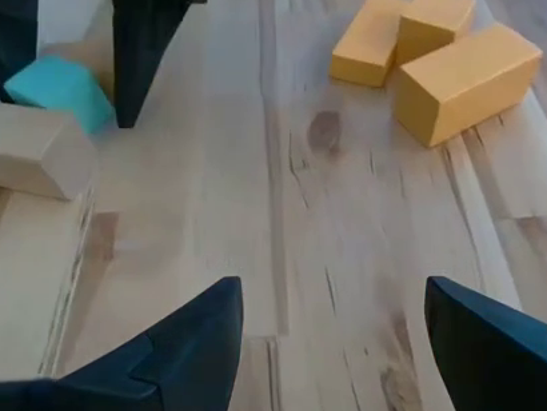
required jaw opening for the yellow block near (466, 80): 4 centimeters.
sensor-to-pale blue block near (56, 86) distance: 21 centimeters.
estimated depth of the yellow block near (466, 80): 19 centimeters.
